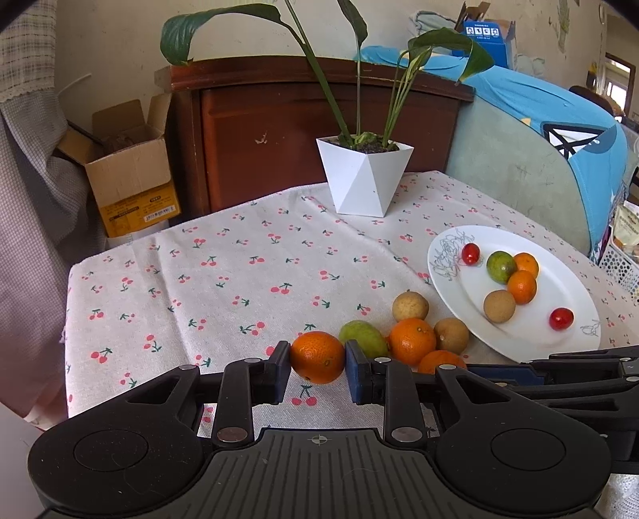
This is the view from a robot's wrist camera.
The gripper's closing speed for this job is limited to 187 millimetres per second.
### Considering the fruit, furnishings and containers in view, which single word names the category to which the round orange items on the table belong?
Fruit

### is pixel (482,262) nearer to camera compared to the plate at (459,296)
no

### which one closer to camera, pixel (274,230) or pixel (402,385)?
pixel (402,385)

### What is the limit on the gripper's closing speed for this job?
The gripper's closing speed is limited to 187 millimetres per second.

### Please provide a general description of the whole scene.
A table covered with a patterned white cloth holds several pieces of round produce, some of them on an oval plate and others directly on the cloth. A potted plant stands towards the back, with a dark wooden headboard-like panel and a cardboard box behind the table. Black gripper parts occupy the lower part of the view.

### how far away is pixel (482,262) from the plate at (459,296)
~7.9cm

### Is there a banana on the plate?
No, there is no banana on the plate.

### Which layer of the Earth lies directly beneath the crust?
The mantle lies directly beneath the Earth's crust.

